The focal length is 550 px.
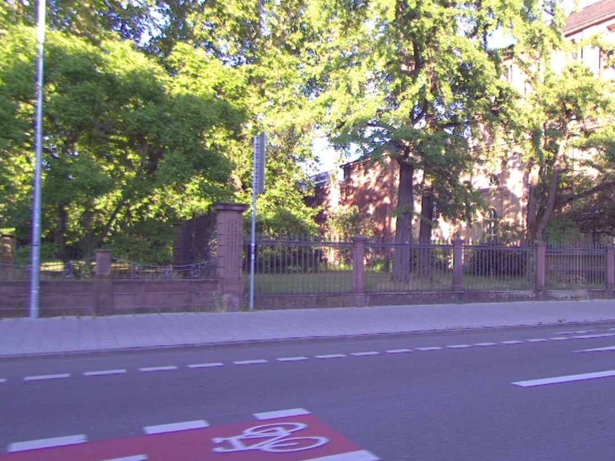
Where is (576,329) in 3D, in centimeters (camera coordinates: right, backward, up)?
(621, -1219, -219)

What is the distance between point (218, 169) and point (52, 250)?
588cm

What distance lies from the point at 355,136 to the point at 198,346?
959 centimetres

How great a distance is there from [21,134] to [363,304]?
940 cm

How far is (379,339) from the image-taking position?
10.9 metres

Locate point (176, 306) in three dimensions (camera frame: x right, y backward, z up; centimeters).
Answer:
(-329, -1450, -188)

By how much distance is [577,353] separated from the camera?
869 centimetres

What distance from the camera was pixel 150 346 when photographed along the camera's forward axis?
32.1ft

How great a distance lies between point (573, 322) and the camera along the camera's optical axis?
1390 centimetres

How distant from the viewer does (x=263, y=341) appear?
34.6ft

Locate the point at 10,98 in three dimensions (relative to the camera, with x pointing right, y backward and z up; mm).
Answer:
(-7188, -14510, 3091)

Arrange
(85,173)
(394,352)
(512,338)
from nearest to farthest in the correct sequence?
1. (394,352)
2. (512,338)
3. (85,173)

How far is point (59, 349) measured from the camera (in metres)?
9.24

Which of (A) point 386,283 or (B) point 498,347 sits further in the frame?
(A) point 386,283

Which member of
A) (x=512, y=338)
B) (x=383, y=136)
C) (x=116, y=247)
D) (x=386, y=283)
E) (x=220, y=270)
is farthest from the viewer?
(x=386, y=283)

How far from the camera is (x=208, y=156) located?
15.8 meters

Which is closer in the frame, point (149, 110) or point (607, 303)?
point (149, 110)

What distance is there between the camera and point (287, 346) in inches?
396

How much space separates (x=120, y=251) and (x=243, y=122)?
4.99 meters

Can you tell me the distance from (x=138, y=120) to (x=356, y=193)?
36.5m

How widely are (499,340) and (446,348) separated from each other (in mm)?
1682

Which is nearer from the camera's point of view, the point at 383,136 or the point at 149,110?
the point at 149,110

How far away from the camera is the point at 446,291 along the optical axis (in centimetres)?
1767
